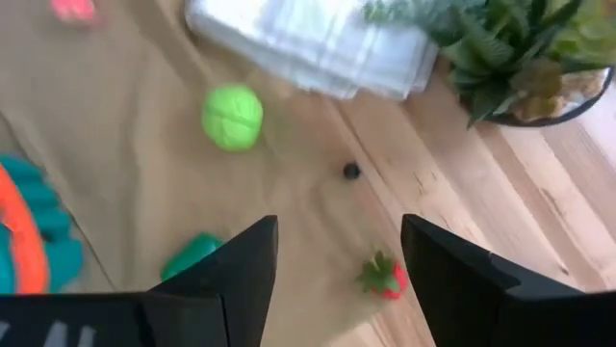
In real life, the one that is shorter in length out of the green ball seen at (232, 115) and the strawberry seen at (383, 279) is the strawberry.
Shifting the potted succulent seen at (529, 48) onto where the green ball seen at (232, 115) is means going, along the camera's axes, 179 mm left, 23 mm down and 73 mm forward.
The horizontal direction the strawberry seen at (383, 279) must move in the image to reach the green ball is left.
